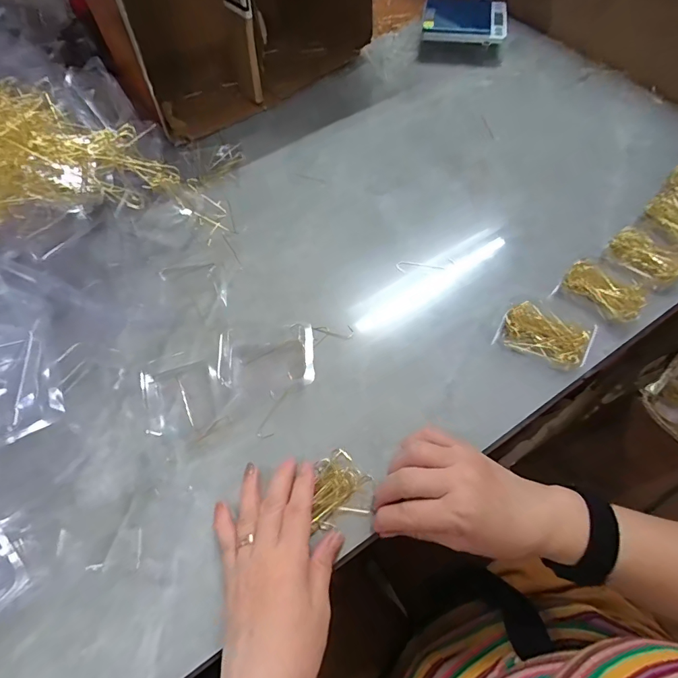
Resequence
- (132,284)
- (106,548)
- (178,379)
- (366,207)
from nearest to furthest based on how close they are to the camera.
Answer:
(106,548)
(178,379)
(132,284)
(366,207)

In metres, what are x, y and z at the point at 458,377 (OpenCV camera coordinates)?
(0.116, 0.038, 0.396)

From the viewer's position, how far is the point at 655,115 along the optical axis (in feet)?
1.748

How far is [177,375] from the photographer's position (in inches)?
15.77

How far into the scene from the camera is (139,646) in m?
0.296

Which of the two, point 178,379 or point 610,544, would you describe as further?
point 178,379

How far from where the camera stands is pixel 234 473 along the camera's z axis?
354mm

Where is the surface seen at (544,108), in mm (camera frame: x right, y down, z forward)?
(316, -353, 627)

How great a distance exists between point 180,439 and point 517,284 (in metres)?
0.367

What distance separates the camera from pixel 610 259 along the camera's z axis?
1.455 ft

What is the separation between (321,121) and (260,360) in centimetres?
41.9

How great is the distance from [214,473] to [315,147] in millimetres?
461

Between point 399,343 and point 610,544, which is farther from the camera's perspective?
point 399,343

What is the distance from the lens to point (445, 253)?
18.13 inches

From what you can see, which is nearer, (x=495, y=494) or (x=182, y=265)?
(x=495, y=494)

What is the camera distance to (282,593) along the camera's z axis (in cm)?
26.5

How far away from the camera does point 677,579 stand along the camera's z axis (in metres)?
0.287

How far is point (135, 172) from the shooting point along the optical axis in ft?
1.409

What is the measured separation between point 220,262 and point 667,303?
476 mm

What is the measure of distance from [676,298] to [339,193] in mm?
388

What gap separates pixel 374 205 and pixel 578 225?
0.239 metres

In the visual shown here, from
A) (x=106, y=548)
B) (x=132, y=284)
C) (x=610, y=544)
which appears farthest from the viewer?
(x=132, y=284)

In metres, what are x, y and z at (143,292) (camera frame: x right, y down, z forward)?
(-0.216, -0.052, 0.451)
